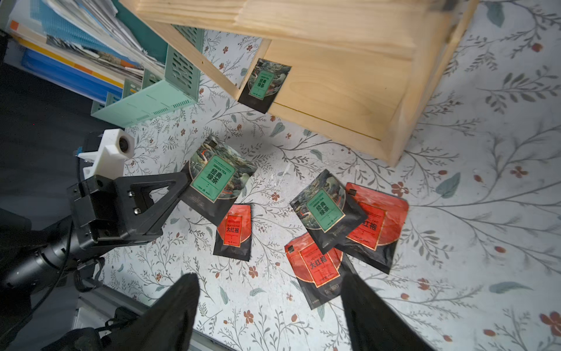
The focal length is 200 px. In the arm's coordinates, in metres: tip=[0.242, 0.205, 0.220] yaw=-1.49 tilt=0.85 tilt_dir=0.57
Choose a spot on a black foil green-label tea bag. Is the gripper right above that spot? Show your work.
Black foil green-label tea bag: at (330, 213)
Going straight down, the gripper lands at: (344, 248)
Gap right in the image ≈ -0.014 m
Gap up in the image ≈ 0.044 m
Image right, in the arm's axes = (cos(yaw), sin(yaw)) = (cos(-1.49), sin(-1.49)) = (0.081, -0.997)
Image up, in the arm's axes = (-sin(yaw), cos(yaw)) = (0.997, 0.081)
Move = gap right × image right + gap up × image up = -0.014 × (0.081, -0.997) + 0.044 × (0.997, 0.081) = (0.043, 0.018) m
New position = tip + move = (0.242, 0.205) + (0.043, 0.018) = (0.285, 0.223) m
Length of the move = √(0.043² + 0.018²) = 0.047 m
Lined up (within 0.02 m)? 0.047 ≥ 0.02, so no
